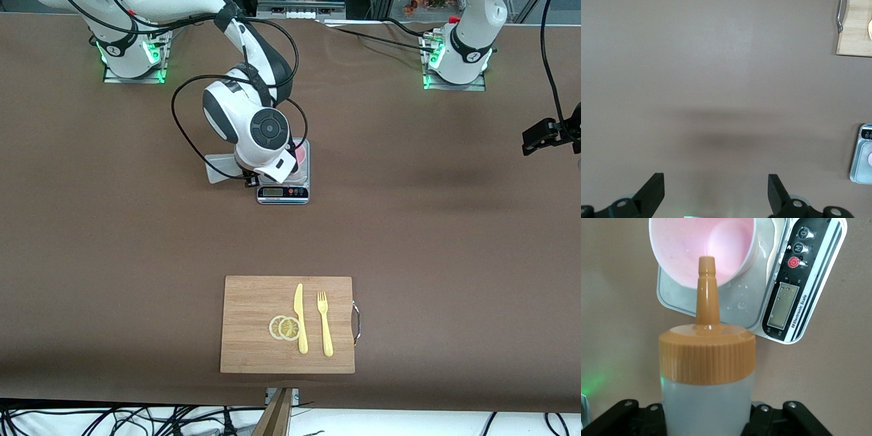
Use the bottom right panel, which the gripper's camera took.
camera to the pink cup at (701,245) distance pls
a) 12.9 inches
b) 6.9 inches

b

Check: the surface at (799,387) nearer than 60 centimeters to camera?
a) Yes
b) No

a

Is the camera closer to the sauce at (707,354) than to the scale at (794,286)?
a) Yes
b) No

a

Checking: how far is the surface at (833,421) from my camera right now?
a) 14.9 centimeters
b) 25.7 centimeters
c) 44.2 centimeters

b

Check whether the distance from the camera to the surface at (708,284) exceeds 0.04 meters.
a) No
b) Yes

b

